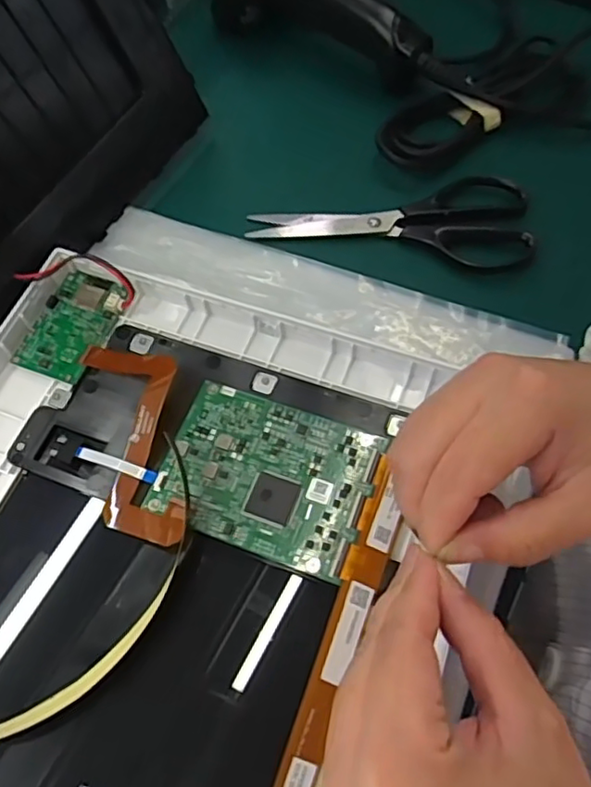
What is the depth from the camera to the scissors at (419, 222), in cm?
37.5
